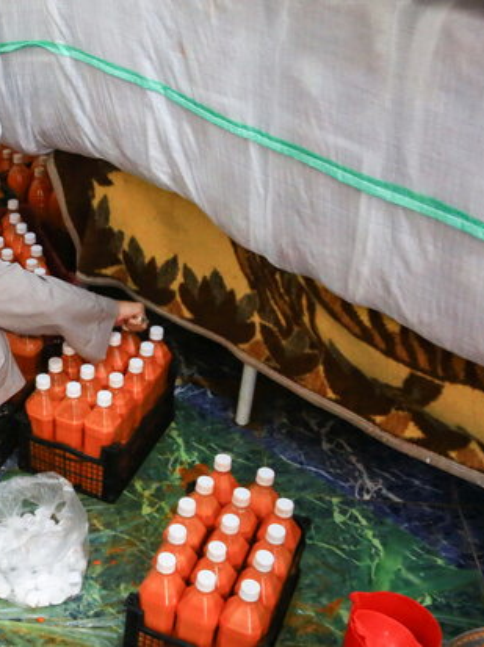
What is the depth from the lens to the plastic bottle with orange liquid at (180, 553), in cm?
201.4
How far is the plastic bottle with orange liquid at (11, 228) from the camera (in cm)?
297.5
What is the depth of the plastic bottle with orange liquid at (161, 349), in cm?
257.0
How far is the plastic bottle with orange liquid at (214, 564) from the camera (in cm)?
198.0
